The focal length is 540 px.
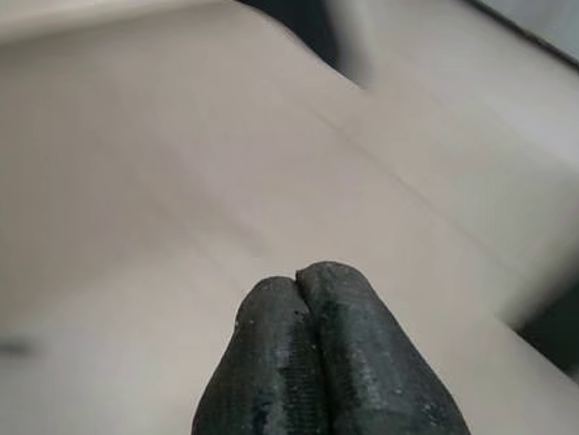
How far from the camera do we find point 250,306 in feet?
0.280

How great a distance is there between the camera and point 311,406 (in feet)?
0.200

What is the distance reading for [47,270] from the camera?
846 mm

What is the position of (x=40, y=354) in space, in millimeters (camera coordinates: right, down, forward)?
(-377, 206, 784)

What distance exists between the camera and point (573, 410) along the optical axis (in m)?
0.967

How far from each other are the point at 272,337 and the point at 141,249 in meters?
0.881

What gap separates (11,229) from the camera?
86.9cm

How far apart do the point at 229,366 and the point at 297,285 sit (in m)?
0.026

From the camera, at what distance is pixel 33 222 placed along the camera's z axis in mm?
883

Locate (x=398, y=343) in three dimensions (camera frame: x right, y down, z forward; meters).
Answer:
(0.015, 0.017, 0.073)

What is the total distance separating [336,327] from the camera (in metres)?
0.072

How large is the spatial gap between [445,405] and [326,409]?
0.58 inches

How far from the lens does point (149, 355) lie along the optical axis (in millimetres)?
812

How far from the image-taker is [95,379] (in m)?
0.782

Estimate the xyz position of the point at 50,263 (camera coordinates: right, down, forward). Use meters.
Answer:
(-0.390, 0.075, 0.853)
